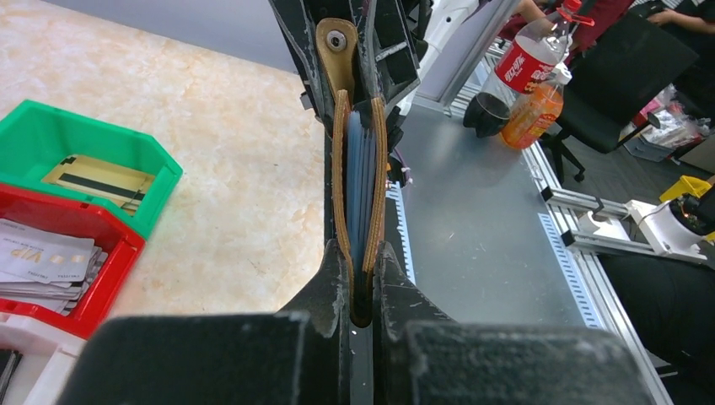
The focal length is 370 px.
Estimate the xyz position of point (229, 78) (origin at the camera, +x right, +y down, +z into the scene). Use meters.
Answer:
(-0.261, -0.241, 0.708)

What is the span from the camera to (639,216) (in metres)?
0.888

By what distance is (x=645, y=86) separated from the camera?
2.315 metres

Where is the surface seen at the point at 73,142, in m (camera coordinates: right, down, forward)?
(-0.374, -0.078, 0.464)

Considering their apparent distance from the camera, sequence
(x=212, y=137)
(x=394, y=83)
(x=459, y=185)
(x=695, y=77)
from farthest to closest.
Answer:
(x=695, y=77)
(x=459, y=185)
(x=212, y=137)
(x=394, y=83)

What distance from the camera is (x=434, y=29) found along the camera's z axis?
0.508 metres

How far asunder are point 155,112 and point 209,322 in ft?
2.166

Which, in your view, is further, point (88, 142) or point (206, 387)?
point (88, 142)

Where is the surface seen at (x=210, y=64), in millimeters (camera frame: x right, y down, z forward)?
(-301, -272, 713)

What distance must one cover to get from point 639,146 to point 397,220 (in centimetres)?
379.8

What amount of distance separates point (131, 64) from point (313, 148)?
13.72 inches

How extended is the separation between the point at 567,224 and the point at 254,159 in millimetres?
688

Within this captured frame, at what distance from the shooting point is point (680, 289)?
772mm

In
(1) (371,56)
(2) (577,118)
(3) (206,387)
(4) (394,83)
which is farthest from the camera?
(2) (577,118)

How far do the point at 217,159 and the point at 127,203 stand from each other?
0.502 ft

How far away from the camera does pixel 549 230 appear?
782 mm

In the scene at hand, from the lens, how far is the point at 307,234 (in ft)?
1.826

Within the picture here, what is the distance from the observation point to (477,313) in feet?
1.895

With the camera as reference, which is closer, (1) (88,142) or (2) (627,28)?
(1) (88,142)

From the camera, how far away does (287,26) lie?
18.5 centimetres

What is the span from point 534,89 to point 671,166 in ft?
12.716

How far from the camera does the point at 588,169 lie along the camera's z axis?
9.346 feet
